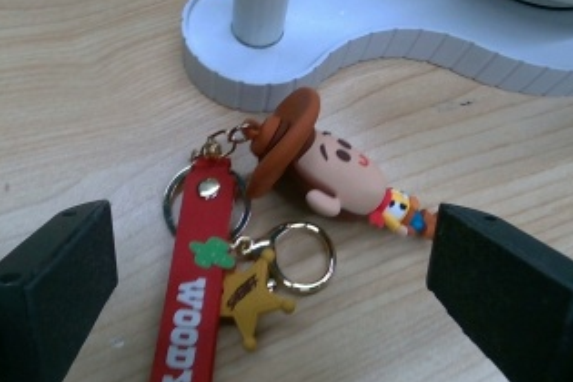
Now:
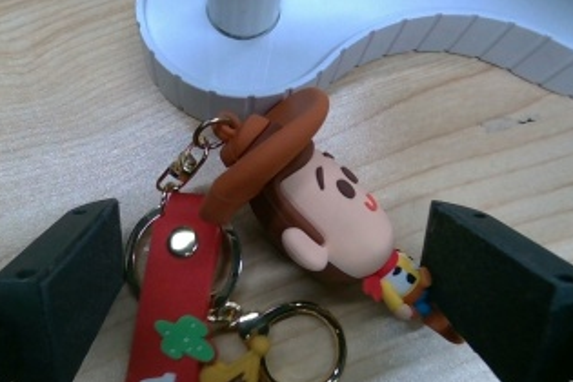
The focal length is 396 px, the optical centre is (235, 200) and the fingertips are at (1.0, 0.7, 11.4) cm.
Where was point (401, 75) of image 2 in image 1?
[372, 74]
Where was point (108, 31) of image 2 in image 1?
[155, 48]
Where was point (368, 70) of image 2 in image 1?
[348, 71]
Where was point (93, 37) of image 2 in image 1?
[145, 52]
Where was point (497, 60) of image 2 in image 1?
[441, 62]
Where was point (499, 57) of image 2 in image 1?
[441, 59]
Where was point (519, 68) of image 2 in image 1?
[457, 67]
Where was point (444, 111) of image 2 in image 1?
[406, 98]
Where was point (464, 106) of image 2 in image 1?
[420, 94]
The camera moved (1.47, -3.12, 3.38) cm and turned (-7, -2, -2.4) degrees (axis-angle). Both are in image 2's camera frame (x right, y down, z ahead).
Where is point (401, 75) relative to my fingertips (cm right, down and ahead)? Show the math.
Match in image 1: (372, 74)
Lens distortion: small
Without the rotation = (372, 74) rotated by (7, 2, 2.4) degrees = (401, 23)
Disparity in y = 23 − 75 = -52 px
Pixels from centre = 23 − 200 = -177 px
Depth = (focal length × move down − pixels from centre × move ahead) ÷ disparity = (396 × (-3.12) − (-177) × 3.38) ÷ (-52) = (-1235.52 − (-598.26)) ÷ (-52) = -637.26 ÷ (-52) = 12.3 cm
Right of the camera = (x − centre x) × depth ÷ focal length = (401 − 235) × 12.3 ÷ 396 = 5.2 cm
Down from the camera = (y − centre y) × depth ÷ focal length = (75 − 200) × 12.3 ÷ 396 = -3.9 cm
Offset = (right, down, depth) − fingertips = (5.2, -3.9, 12.3) − (1.0, 0.7, 11.4) = (4.2, -4.6, 0.9) cm
If I closed now, would that point be between the fingertips? no
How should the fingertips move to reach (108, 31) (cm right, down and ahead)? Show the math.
Match in image 1: (155, 48)
Lens distortion: small
Without the rotation = (155, 48) rotated by (7, 2, 2.4) degrees = (173, -13)
Disparity in x = 173 − 108 = 65 px
Pixels from centre = 173 − 235 = -62 px
Depth = (focal length × move right − pixels from centre × move ahead) ÷ disparity = (396 × 1.47 − (-62) × 3.38) ÷ 65 = (582.12 − (-209.56)) ÷ 65 = 791.68 ÷ 65 = 12.2 cm
Right of the camera = (x − centre x) × depth ÷ focal length = (108 − 235) × 12.2 ÷ 396 = -3.9 cm
Down from the camera = (y − centre y) × depth ÷ focal length = (31 − 200) × 12.2 ÷ 396 = -5.2 cm
Offset = (right, down, depth) − fingertips = (-3.9, -5.2, 12.2) − (1.0, 0.7, 11.4) = (-4.9, -5.9, 0.8) cm
If I closed now, would that point be between the fingertips? no
